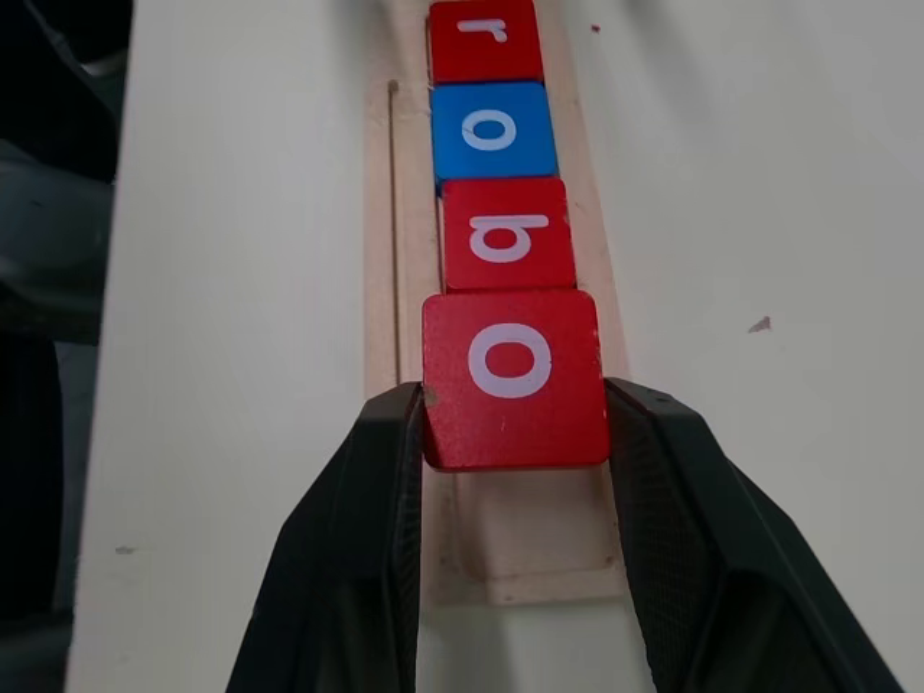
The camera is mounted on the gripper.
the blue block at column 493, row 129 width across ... 0.03m
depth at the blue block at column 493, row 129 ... 0.14m
